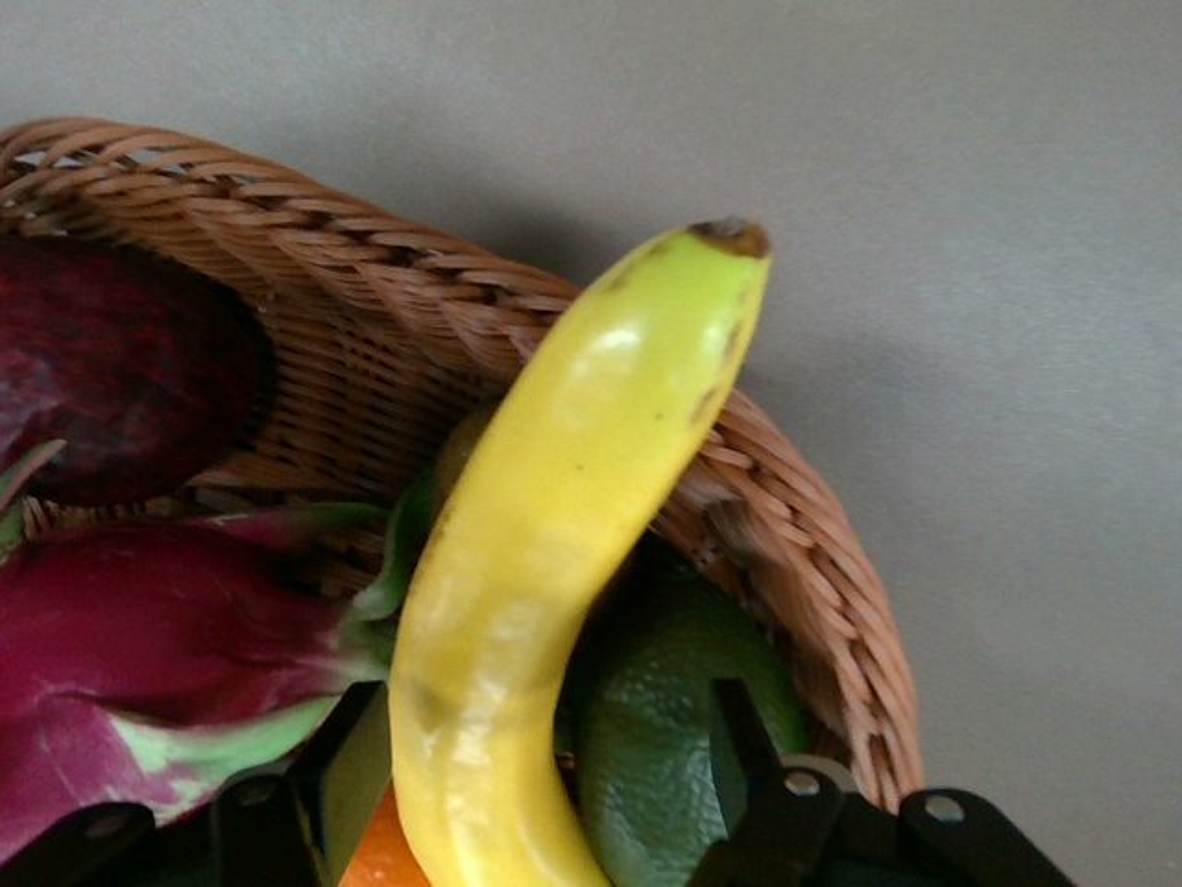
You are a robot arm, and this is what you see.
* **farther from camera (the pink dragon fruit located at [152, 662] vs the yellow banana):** The pink dragon fruit.
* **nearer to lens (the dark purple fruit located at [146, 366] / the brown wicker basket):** The dark purple fruit.
